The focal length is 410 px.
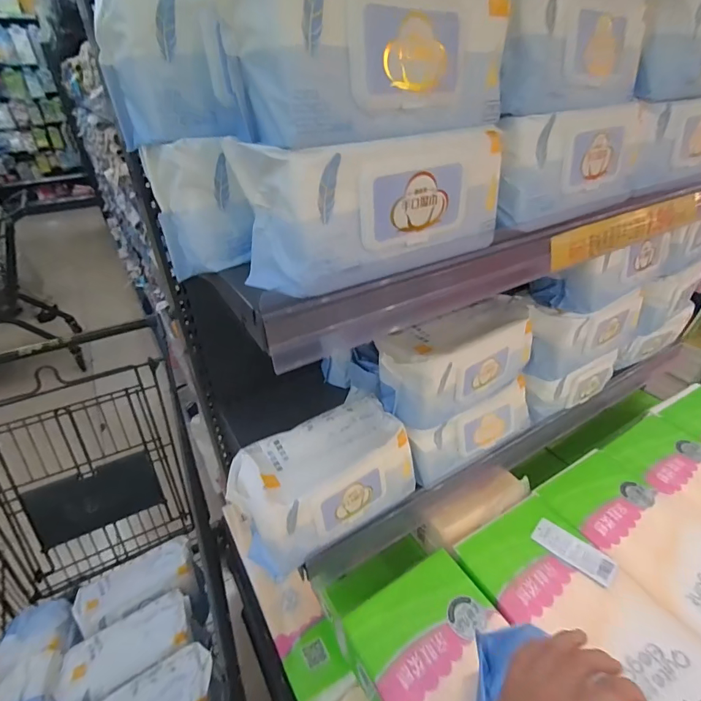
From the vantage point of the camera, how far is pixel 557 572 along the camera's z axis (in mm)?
497

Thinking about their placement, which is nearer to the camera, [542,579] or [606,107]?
[606,107]

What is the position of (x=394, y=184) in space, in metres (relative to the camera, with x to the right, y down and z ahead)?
(0.031, -0.117, 0.289)

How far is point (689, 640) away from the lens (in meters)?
0.44

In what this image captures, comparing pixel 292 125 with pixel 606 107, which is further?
pixel 606 107

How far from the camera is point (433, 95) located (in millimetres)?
288

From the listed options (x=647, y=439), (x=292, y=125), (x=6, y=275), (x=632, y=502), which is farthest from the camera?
(x=6, y=275)

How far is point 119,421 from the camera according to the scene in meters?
0.98

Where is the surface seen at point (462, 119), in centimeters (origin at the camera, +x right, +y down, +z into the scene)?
(8.5, -17.5, 30.9)

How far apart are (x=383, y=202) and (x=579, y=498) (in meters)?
0.52

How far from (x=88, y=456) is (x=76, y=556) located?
0.25m

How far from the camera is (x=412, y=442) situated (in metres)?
0.51

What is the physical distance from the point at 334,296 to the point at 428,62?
17.0 centimetres

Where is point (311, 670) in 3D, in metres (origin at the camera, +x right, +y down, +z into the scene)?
(-0.055, 0.451, 0.575)

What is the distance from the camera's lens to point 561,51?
345mm

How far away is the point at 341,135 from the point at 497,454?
0.49 meters

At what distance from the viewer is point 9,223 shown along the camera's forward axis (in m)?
2.19

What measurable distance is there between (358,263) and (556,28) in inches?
10.16

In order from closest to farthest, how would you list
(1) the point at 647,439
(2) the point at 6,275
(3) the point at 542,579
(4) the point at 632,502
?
(3) the point at 542,579
(4) the point at 632,502
(1) the point at 647,439
(2) the point at 6,275

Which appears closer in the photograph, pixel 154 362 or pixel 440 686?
pixel 440 686

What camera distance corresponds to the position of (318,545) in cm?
45.5

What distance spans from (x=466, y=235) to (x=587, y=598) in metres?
0.44

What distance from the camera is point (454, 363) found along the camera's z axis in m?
0.47
